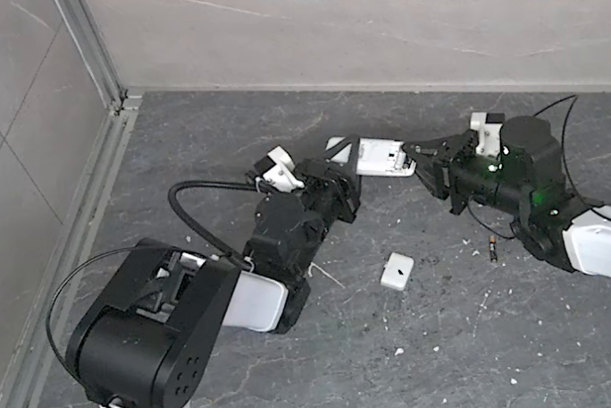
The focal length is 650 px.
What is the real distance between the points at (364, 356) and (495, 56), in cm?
59.9
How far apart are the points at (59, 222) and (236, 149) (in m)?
0.313
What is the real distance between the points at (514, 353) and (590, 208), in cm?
30.7
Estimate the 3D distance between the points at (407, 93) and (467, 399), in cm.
56.9
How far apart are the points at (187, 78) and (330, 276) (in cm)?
51.5
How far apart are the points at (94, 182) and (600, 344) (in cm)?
87.9
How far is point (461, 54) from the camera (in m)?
1.205
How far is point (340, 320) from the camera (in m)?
0.938
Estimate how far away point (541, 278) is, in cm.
98.7
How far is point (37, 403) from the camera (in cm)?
87.2
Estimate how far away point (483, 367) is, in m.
0.895
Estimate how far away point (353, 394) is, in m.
0.873
